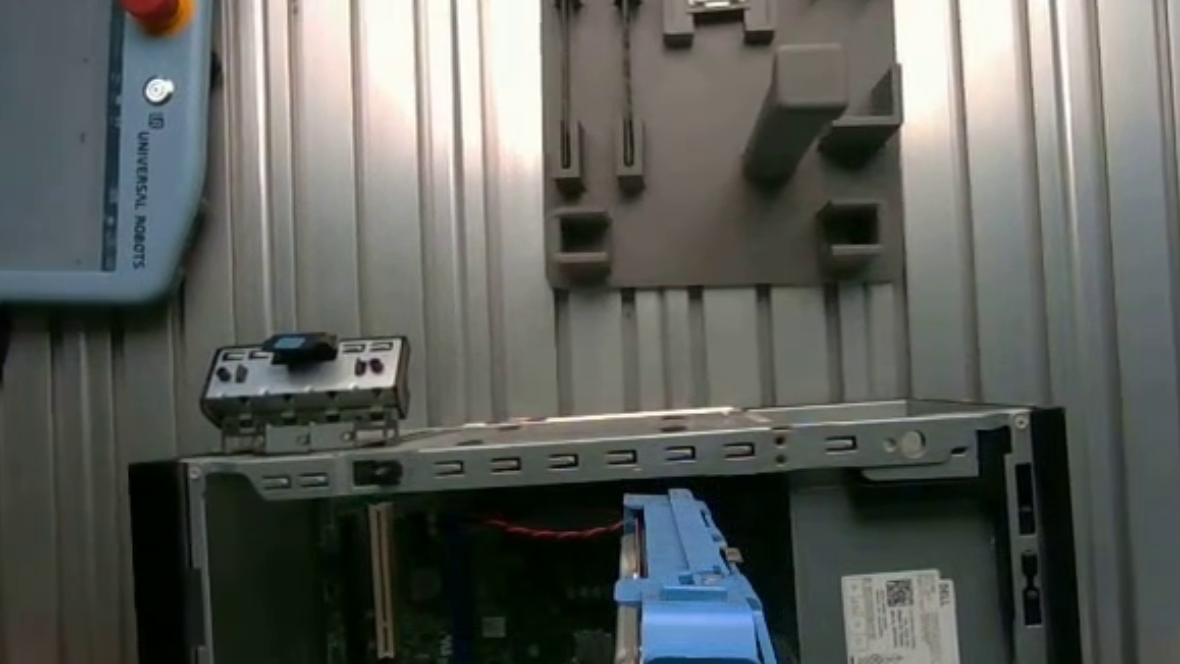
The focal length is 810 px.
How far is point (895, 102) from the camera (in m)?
0.43
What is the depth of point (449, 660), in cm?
46.0
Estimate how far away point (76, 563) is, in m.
0.49
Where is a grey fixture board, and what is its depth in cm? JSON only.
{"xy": [724, 82], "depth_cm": 47.2}
